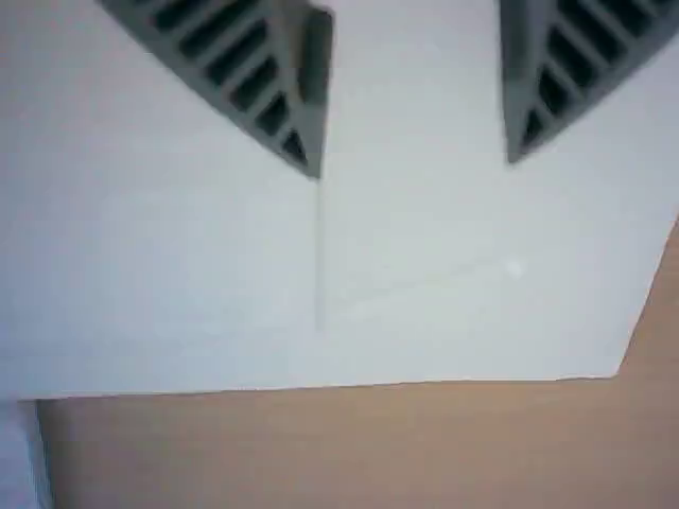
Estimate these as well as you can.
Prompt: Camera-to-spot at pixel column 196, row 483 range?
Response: 24.9 cm.

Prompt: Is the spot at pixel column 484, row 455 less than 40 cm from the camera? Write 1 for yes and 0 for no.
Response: 1

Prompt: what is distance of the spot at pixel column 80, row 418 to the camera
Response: 25.6 cm.

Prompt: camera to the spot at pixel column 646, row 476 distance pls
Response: 21.1 cm.

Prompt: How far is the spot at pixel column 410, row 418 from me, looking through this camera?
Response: 24.9 cm.

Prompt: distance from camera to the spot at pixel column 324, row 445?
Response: 24.9 cm.

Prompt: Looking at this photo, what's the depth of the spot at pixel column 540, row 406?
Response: 24.0 cm.

